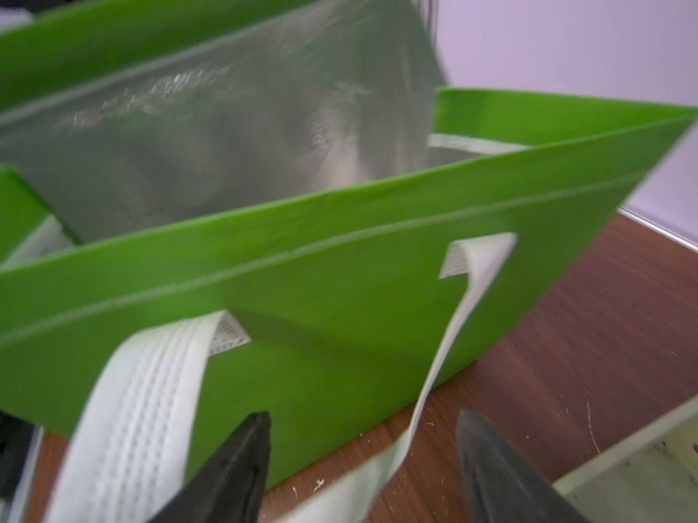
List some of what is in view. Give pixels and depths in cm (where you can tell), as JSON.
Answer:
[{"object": "pale green perforated basket", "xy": [668, 453], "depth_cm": 21.0}, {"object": "white strap handle", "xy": [446, 344]}]

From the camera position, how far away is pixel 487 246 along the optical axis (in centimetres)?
11.1

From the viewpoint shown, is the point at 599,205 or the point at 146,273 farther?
the point at 599,205

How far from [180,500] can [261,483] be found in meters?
0.035

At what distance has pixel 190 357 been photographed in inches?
3.09

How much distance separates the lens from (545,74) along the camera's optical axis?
0.435 meters

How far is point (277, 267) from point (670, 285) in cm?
42.3

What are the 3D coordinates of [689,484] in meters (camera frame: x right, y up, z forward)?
(0.231, -0.142, 0.197)

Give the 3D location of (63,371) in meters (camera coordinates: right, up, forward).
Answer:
(-0.085, -0.031, 0.087)

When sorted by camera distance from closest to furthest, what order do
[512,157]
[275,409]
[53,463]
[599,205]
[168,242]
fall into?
[168,242] → [512,157] → [599,205] → [275,409] → [53,463]

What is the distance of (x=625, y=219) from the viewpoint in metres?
0.381

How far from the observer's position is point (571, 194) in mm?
115

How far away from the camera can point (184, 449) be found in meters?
0.064

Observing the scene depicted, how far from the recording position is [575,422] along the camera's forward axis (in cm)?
23.9

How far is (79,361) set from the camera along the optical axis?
8.6cm

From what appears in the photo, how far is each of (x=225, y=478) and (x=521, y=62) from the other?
59.9 centimetres

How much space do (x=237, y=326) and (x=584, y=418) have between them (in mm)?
289

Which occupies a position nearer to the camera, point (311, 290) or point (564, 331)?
point (311, 290)
